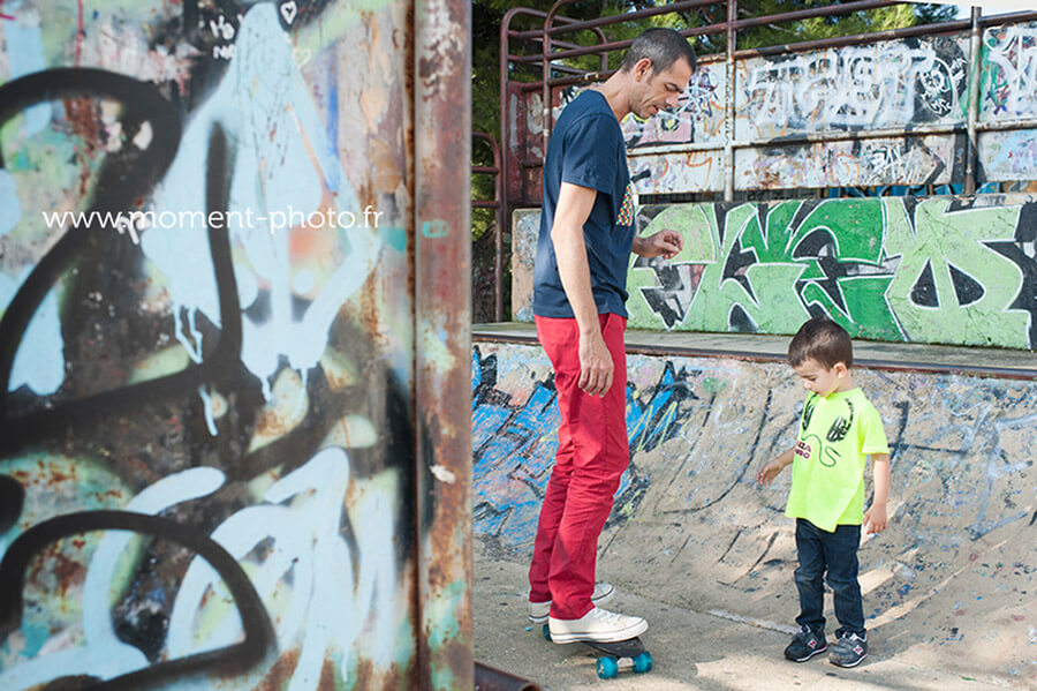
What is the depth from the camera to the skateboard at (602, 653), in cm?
322.5
